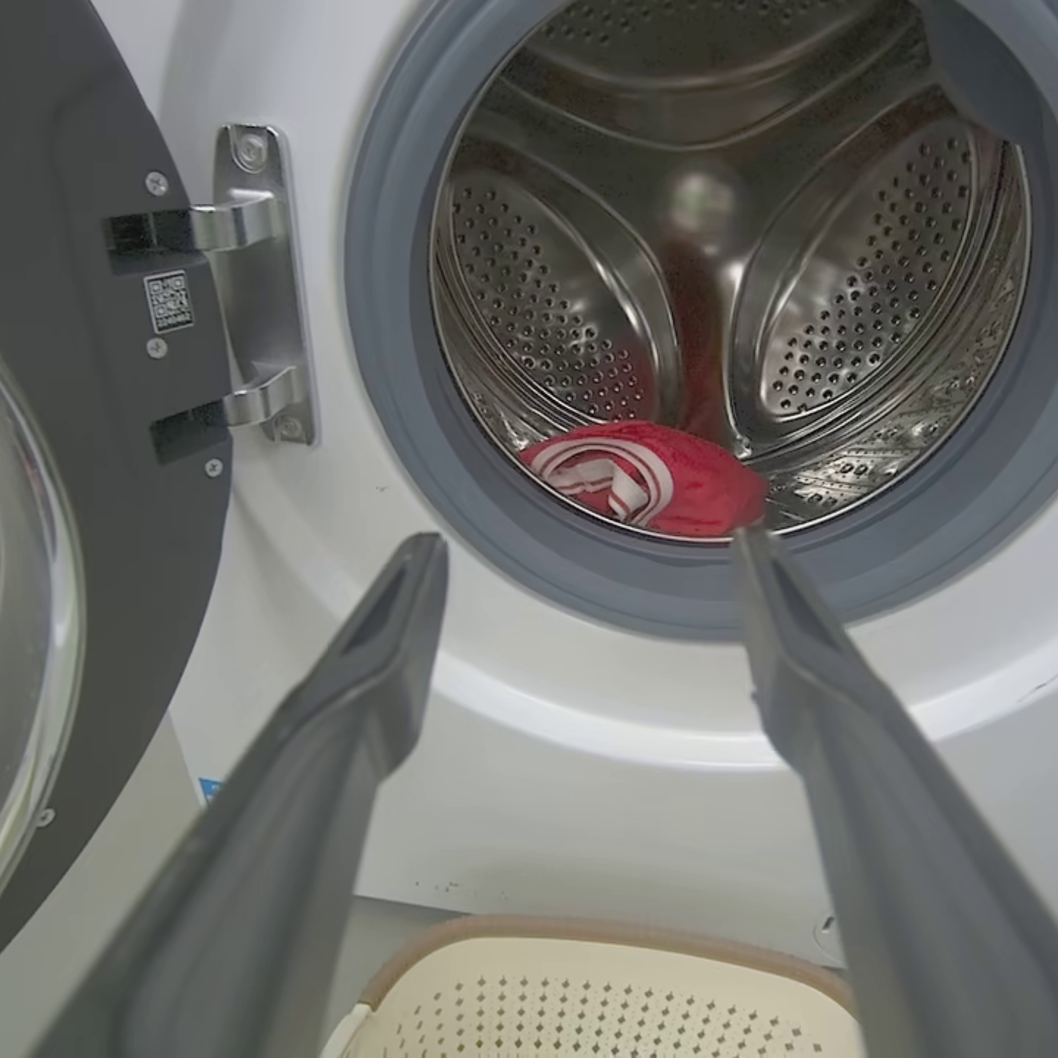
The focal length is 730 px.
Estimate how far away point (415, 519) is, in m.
0.383
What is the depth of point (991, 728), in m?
0.389
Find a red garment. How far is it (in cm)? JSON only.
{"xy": [659, 479], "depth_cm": 47.4}
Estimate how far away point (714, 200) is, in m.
0.633
